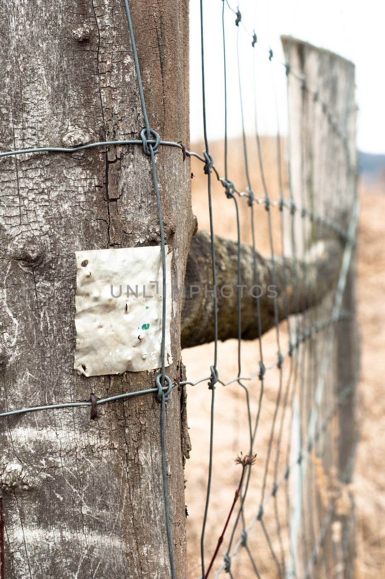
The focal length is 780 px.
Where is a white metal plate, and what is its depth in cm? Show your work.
Position in the image: (122, 314)
Edges: (114, 373), (127, 248)
Size in the image = √((127 - 114)² + (373 - 248)²) = 126 px
Actual size ≈ 8.8 cm
Distance = focal length × actual size / size in the image = 780 × 8.8 / 126 = 54.5 cm
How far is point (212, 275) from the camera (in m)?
0.740
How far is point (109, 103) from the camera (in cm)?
54.3
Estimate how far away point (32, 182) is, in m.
0.537
